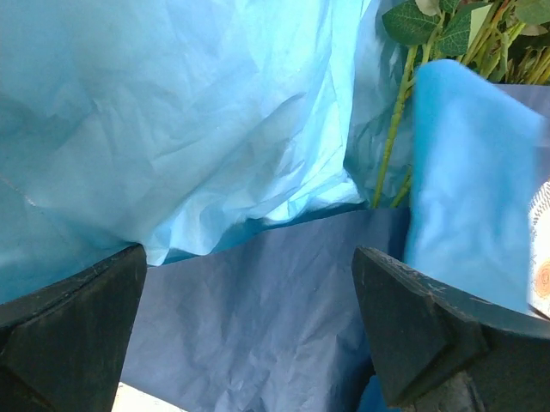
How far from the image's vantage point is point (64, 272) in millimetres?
136

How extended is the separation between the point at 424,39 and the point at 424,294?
23.0 cm

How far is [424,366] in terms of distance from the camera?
89mm

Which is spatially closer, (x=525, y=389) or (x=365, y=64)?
(x=525, y=389)

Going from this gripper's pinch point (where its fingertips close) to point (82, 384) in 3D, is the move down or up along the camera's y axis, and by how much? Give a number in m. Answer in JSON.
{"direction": "down", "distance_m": 0.027}

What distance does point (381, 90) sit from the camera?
0.902ft

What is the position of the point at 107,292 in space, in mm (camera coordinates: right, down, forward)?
(-51, 26, 108)

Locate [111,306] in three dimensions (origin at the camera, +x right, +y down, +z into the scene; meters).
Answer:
(-0.051, 0.031, 0.111)

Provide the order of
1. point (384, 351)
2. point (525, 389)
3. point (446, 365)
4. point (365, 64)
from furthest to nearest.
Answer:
point (365, 64) → point (384, 351) → point (446, 365) → point (525, 389)

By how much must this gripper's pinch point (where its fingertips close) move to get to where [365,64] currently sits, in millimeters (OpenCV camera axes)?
(75, -121, 119)

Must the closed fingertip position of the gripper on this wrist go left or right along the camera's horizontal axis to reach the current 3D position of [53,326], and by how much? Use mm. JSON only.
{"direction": "left", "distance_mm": 39}

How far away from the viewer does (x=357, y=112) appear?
0.880 feet

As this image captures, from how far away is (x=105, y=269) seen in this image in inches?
4.29

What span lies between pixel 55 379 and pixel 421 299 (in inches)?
3.44

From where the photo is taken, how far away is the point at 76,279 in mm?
100

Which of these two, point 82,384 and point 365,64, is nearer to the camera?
point 82,384

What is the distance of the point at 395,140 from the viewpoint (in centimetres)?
28.1

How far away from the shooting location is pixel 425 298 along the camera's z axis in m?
0.091

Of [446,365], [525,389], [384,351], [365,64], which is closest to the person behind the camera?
[525,389]

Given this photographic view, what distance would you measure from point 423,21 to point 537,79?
0.351 ft

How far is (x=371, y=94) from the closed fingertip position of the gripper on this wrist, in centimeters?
17.8

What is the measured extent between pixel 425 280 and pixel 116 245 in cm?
11.1

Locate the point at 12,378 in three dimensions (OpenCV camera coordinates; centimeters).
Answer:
(-4.9, 3.2, 6.5)

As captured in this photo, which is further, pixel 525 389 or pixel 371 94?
pixel 371 94

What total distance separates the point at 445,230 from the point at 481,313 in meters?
0.136

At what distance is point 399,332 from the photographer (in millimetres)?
104

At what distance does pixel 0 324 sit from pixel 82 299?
26mm
